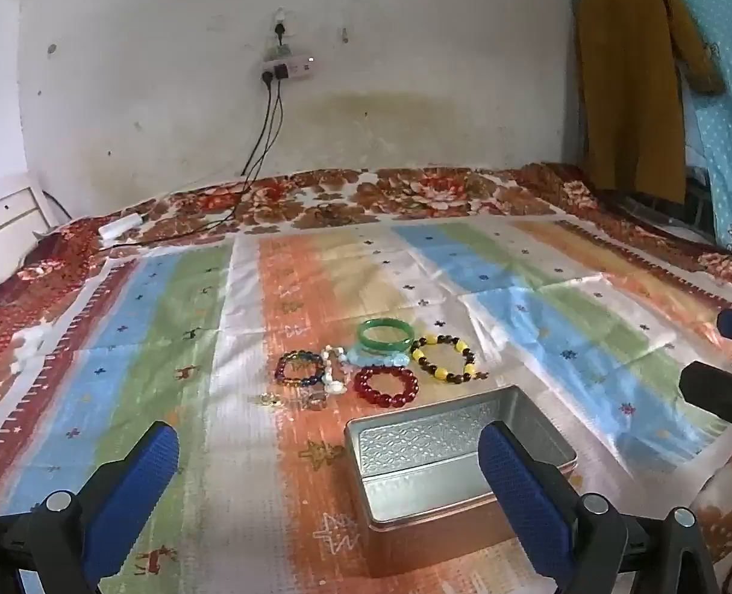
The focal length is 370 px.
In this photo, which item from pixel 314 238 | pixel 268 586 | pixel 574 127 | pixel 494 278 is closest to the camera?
pixel 268 586

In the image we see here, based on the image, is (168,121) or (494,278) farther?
(168,121)

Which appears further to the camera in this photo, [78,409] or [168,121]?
[168,121]

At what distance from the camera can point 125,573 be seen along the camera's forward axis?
166mm

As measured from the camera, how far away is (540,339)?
463 mm

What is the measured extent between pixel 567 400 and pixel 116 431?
1.553 feet

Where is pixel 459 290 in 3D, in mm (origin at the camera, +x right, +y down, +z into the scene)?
(150, -11, 582)

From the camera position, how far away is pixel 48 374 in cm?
37.3

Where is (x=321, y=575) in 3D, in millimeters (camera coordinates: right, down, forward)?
(-25, 183, 193)

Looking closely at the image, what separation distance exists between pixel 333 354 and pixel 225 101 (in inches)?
38.77

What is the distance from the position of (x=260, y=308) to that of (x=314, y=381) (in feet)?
0.654

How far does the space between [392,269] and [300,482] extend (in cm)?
45.8

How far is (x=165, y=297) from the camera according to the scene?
1.908 ft

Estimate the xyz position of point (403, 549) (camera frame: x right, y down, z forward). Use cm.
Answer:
(2.6, 14.7, 18.0)

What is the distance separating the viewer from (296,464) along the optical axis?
0.942 ft

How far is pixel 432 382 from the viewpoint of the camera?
39.3cm

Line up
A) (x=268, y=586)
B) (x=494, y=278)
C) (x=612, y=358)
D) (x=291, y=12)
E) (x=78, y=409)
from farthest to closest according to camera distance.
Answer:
(x=291, y=12), (x=494, y=278), (x=612, y=358), (x=78, y=409), (x=268, y=586)

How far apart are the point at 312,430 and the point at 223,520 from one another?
123 millimetres

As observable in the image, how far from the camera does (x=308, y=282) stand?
2.060ft

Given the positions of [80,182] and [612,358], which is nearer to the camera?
[612,358]

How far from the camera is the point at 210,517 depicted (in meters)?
0.226

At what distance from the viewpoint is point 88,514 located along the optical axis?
0.051 meters

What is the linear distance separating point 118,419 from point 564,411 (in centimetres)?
46.6
